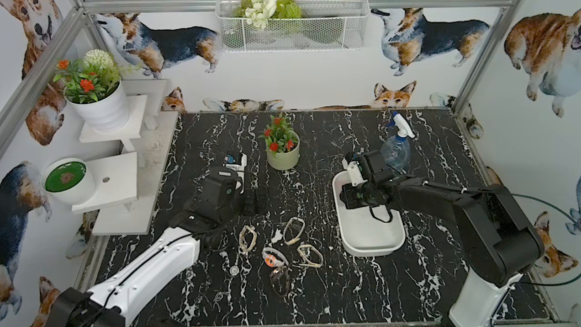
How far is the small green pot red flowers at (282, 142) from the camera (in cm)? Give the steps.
Opposite edges: (265, 142), (299, 142)
Real size ≈ 10.3 cm
Apparent size = 299 − 265 = 34 px
Focal length ≈ 340 px
Depth = focal length × real size / apparent size = 340 × 10.3 / 34 = 103.0 cm
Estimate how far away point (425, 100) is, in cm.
126.5
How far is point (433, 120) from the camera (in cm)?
122.7
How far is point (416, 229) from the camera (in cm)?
95.2
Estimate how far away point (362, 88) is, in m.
1.219
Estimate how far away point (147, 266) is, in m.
0.505
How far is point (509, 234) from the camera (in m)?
0.502
